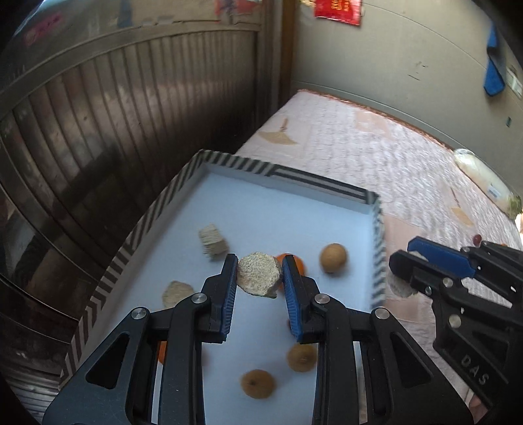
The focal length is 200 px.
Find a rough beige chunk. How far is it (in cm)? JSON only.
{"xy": [259, 274], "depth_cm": 11.1}
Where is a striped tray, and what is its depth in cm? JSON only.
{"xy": [147, 216], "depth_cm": 17.5}
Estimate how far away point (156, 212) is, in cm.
18.6
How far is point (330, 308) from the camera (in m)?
0.07
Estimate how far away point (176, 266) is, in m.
0.18
